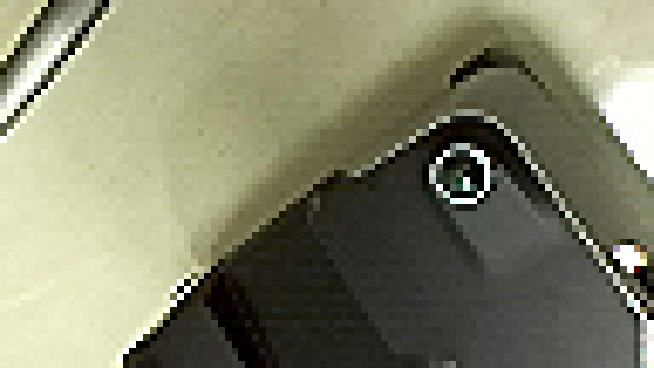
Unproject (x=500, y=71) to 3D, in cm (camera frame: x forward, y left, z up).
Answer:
(60.9, -16.8, 10.9)

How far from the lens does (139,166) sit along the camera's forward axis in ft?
3.593

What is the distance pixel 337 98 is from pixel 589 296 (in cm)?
47.2

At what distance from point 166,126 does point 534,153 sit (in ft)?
2.221

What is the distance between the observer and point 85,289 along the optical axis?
49.67 inches

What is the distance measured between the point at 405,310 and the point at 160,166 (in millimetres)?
608

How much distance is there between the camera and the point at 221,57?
95.8 cm

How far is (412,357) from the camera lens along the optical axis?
24.81 inches

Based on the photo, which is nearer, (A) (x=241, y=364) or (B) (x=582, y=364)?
(B) (x=582, y=364)

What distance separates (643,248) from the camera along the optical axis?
1.883 ft

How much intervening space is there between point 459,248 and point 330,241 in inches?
5.42

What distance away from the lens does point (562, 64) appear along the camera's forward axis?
2.511 ft

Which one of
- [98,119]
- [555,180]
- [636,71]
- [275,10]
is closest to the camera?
[555,180]

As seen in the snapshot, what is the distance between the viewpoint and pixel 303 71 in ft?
2.978

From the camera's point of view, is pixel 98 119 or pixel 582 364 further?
pixel 98 119

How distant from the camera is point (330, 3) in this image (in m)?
0.862

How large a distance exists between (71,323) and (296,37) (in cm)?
83.9

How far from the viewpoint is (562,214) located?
0.532m

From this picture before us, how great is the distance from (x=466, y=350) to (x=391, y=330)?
7.9cm

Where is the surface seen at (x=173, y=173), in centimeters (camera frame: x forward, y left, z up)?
(106.7, 26.6, 1.7)

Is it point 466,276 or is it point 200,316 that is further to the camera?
point 200,316

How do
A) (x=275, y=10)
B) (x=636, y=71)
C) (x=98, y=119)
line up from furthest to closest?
1. (x=98, y=119)
2. (x=275, y=10)
3. (x=636, y=71)

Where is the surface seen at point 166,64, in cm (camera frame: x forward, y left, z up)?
(100.3, 25.9, 19.3)
